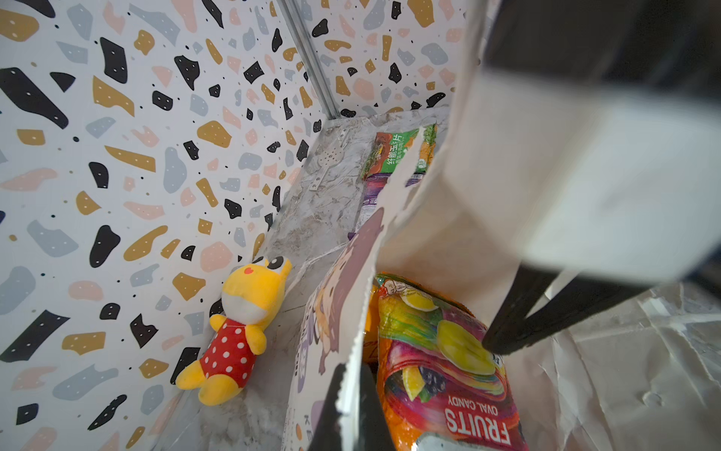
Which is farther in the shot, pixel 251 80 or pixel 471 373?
pixel 251 80

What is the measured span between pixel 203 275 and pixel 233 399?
200mm

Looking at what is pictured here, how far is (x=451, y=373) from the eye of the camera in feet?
0.529

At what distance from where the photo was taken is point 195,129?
41.7 cm

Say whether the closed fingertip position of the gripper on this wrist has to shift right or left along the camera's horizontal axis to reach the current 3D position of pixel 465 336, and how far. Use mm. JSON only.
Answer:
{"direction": "right", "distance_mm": 80}

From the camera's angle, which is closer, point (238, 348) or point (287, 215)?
point (238, 348)

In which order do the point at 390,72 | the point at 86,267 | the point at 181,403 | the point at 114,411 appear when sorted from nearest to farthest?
the point at 86,267
the point at 114,411
the point at 181,403
the point at 390,72

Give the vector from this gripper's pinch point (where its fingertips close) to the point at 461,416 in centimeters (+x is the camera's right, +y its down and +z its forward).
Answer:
(6.3, 4.7, 5.3)

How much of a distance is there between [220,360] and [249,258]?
227 mm

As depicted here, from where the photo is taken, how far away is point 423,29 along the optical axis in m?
0.534

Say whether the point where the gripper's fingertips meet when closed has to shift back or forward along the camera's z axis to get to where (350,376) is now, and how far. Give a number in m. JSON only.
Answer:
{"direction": "back", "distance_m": 0.017}

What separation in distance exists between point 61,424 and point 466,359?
47.2 cm

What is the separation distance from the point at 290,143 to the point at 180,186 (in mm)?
285

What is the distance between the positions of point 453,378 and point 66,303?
43.3 centimetres

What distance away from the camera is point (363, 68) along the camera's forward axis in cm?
63.4

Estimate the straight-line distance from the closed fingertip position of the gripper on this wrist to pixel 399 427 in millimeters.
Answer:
63

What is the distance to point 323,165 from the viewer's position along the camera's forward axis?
1.966 feet

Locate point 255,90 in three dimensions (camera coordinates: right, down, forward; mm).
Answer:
(-206, -284, 517)

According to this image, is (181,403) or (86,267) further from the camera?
(181,403)

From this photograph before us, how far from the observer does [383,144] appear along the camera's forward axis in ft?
1.737

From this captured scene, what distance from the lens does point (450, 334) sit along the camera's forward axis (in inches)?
7.03

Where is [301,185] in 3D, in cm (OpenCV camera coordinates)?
(-12.8, -11.5, 59.2)

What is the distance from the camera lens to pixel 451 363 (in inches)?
6.52

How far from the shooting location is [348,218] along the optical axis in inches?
19.28

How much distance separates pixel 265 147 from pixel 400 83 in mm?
369

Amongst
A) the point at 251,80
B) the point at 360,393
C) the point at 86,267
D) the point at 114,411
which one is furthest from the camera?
the point at 251,80

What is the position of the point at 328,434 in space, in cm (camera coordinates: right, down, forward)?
(-0.7, 4.5, 6.2)
